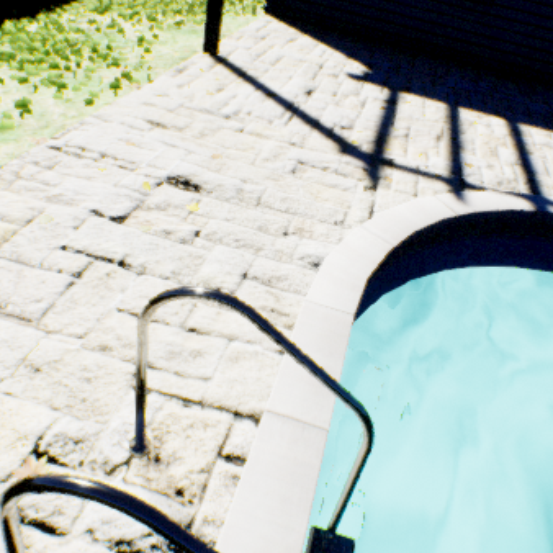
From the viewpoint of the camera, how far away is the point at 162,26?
22.2 feet

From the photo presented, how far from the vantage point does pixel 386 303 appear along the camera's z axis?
457 cm

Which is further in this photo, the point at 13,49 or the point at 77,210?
the point at 13,49

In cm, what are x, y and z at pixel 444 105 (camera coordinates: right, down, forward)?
(224, -228, 667)

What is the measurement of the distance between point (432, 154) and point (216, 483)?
13.7 feet

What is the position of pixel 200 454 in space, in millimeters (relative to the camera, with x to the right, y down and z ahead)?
(-313, 743, 2299)

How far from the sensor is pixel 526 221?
4.73 metres

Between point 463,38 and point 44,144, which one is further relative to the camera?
point 463,38

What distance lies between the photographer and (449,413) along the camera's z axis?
5.94 meters

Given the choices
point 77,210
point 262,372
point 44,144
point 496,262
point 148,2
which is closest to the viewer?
point 262,372

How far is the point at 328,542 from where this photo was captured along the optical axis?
2.20 metres

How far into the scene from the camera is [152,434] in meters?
2.34

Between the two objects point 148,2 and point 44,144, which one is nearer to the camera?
point 44,144

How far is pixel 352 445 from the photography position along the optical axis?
5425 mm

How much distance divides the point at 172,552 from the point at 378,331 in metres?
3.16

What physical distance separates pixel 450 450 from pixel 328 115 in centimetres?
383

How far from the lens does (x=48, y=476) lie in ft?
3.82

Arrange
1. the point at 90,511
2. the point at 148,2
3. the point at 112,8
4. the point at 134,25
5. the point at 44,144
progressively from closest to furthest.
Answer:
the point at 90,511 < the point at 44,144 < the point at 134,25 < the point at 112,8 < the point at 148,2

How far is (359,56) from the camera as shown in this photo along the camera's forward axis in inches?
311

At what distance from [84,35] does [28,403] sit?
221 inches

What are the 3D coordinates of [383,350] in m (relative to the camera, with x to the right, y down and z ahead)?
(1.08, 0.73, 5.21)

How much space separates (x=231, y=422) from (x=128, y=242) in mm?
1449

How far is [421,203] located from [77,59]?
13.5ft
